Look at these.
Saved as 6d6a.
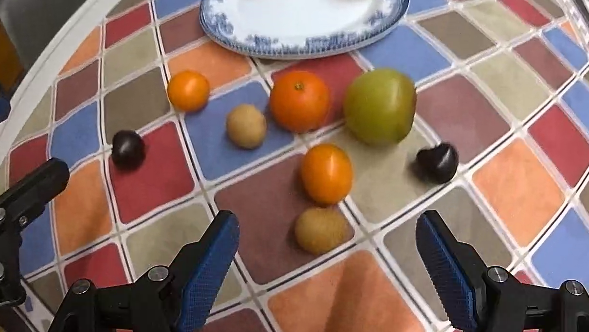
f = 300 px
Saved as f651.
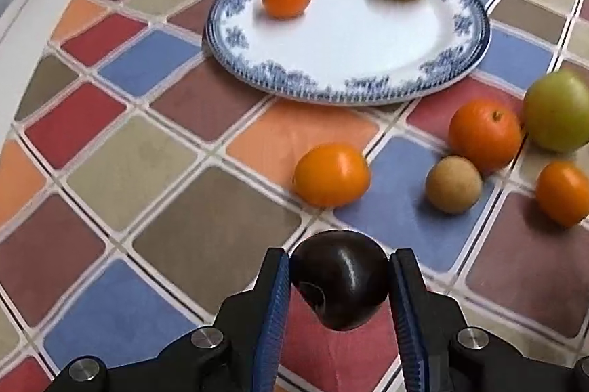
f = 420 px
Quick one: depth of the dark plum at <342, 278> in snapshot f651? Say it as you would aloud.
one hundred eleven millimetres

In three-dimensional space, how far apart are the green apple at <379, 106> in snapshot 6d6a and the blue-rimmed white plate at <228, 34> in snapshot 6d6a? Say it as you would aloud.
one hundred sixty-one millimetres

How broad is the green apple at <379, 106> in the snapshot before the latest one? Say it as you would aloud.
forty-four millimetres

